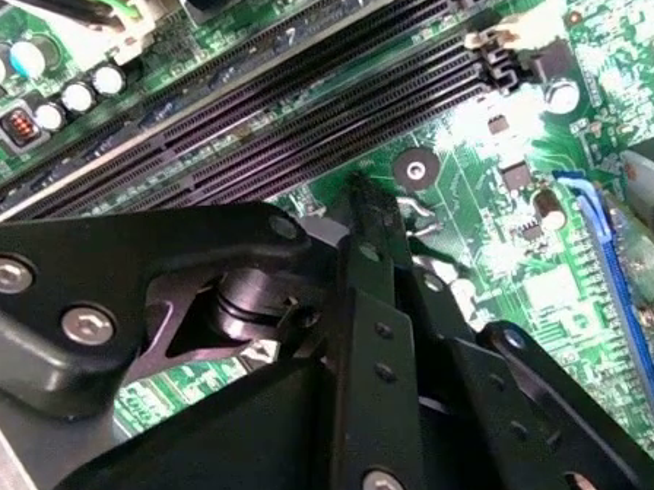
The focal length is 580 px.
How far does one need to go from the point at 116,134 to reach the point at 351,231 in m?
0.057

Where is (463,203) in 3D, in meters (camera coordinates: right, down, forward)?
(0.037, -0.011, 0.155)

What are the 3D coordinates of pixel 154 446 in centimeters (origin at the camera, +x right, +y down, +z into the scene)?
(-1.9, 2.3, 6.4)

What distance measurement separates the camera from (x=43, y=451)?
6.7 centimetres

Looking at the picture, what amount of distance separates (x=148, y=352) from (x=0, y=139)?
0.088m

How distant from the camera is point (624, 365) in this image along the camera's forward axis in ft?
0.594

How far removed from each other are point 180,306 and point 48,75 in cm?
7.9

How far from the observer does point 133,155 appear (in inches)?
5.65

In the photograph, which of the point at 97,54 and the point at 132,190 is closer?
the point at 97,54

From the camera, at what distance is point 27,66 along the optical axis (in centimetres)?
13.1

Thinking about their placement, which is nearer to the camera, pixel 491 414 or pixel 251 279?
pixel 491 414

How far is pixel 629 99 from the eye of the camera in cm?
14.1

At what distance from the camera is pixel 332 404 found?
2.97 inches

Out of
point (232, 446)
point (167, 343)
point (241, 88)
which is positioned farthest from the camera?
point (241, 88)

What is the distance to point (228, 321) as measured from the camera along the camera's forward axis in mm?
111

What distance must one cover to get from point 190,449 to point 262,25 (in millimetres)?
101

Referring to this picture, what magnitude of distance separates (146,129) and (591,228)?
0.111m

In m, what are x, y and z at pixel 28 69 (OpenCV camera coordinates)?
(-0.069, -0.041, 0.132)

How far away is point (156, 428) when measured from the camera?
0.068 m

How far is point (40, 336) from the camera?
67mm

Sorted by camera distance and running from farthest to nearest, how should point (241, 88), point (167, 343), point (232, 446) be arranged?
point (241, 88) > point (167, 343) > point (232, 446)

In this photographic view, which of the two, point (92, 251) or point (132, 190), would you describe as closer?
point (92, 251)

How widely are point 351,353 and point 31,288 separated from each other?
44 millimetres
